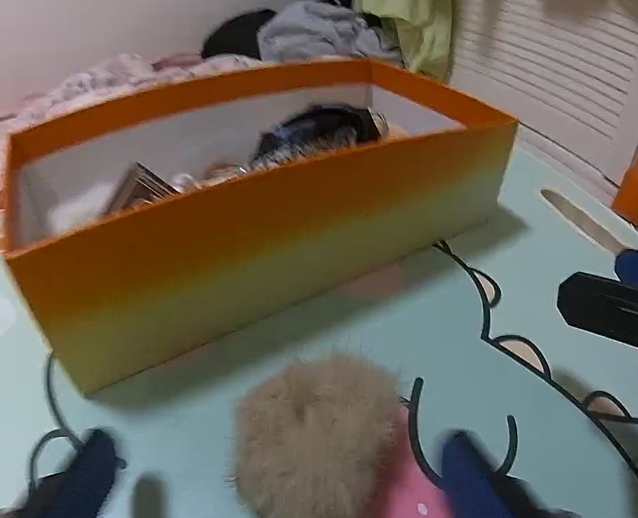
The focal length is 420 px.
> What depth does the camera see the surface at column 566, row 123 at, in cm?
76.7 centimetres
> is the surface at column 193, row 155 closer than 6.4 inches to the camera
no
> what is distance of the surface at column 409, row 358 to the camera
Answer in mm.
158 millimetres
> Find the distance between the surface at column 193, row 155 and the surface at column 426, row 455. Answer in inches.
8.1 inches
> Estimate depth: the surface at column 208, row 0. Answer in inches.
43.4 inches
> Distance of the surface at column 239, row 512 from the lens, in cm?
10.7 centimetres
